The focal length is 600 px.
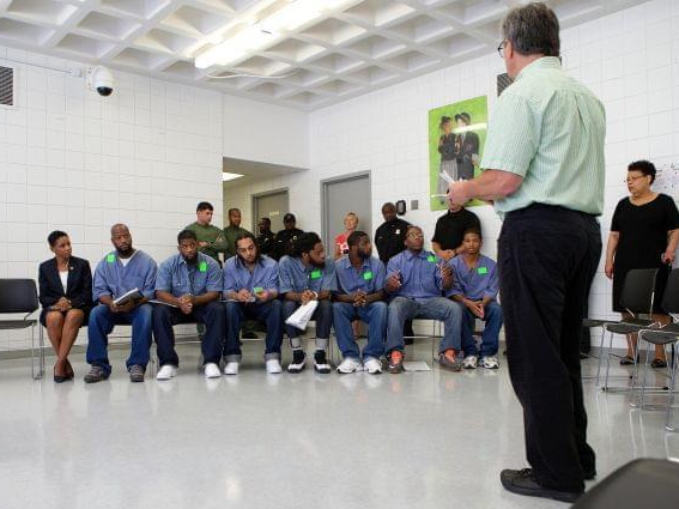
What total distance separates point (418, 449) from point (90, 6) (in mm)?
4895

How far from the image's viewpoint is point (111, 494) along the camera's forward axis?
213 centimetres

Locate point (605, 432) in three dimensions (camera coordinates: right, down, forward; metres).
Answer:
(1.26, 0.84, 2.84)

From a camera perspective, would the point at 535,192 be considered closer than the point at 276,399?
Yes

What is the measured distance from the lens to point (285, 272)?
196 inches

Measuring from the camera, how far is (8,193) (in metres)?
6.24

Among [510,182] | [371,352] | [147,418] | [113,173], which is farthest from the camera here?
[113,173]

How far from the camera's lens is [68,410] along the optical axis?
11.6 feet

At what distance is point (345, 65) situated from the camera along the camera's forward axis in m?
7.17

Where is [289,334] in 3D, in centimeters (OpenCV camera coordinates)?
(-41, 65, 486)

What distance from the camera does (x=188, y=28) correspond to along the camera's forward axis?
19.6 feet

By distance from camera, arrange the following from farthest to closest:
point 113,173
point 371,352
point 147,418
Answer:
point 113,173 > point 371,352 > point 147,418

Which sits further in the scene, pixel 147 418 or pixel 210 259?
pixel 210 259

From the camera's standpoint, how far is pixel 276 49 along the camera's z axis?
6.66 m

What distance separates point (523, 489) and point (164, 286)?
3.54 meters

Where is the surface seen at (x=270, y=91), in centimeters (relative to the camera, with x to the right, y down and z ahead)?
(-92, -215, 799)

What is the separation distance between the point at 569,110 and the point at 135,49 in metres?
5.88

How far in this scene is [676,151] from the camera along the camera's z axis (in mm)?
5243

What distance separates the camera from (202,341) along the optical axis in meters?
4.78

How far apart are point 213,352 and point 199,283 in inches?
24.6

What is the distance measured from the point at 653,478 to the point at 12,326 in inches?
190

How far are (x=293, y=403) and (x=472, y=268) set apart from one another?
2.26 m

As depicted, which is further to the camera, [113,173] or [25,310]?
[113,173]
